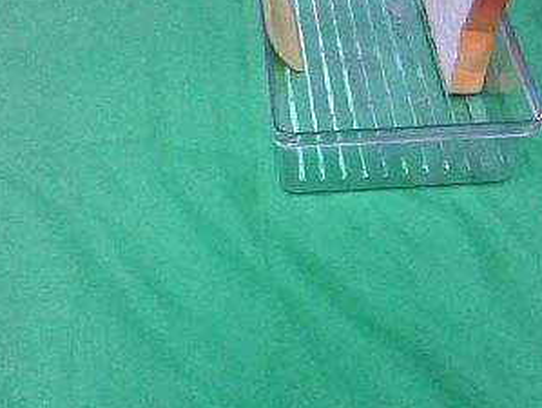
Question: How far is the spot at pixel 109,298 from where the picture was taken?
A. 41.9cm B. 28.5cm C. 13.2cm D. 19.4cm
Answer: A.

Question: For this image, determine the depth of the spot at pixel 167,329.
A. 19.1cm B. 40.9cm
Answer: B.

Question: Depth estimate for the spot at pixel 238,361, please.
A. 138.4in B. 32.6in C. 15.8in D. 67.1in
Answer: C.

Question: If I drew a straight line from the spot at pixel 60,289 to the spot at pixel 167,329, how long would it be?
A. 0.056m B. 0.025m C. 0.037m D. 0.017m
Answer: A.

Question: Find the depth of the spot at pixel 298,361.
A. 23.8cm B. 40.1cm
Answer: B.

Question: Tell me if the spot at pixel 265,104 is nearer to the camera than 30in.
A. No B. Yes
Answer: B.

